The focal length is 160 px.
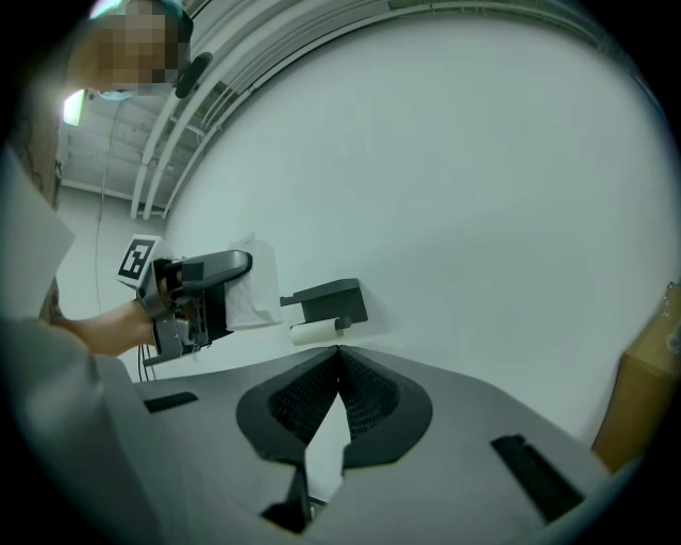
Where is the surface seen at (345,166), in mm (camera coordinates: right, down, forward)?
(12, -278, 389)

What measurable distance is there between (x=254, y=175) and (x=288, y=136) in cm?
20.5

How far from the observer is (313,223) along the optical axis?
0.418 m

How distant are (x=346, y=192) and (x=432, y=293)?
1.016 ft

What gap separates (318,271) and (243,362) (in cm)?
50.3

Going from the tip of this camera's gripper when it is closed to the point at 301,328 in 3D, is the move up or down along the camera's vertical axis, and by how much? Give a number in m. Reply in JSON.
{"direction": "down", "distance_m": 0.064}

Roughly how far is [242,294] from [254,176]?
2.043 ft

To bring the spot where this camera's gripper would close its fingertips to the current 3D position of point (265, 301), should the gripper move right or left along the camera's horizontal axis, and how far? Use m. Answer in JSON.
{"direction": "left", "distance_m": 0.075}

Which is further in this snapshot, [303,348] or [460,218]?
[303,348]

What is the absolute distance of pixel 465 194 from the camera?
0.270 meters

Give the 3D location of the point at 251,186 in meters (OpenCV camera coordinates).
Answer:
(-0.359, -0.335, 0.558)

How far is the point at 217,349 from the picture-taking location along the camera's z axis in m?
0.620

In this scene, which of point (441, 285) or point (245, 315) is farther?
point (441, 285)

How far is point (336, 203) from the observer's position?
0.393 m

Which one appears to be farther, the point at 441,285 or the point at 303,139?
the point at 303,139

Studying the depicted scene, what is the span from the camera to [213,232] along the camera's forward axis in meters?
0.674

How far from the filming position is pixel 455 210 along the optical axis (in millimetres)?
279

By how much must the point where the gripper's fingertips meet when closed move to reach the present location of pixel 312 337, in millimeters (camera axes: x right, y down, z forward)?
(-48, 78, 186)

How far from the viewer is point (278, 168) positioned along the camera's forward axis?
0.499 meters

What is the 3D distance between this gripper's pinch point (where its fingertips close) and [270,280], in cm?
11.6

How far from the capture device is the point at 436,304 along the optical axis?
0.288m

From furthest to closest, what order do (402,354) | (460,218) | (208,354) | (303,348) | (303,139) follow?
1. (208,354)
2. (303,139)
3. (303,348)
4. (402,354)
5. (460,218)

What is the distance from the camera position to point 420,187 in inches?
12.20

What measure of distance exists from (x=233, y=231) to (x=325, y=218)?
44.2 cm

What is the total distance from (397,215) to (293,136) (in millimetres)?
510

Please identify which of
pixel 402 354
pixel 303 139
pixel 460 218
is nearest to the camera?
pixel 460 218

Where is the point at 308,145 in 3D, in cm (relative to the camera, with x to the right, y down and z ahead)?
(-10.9, -41.5, 45.2)
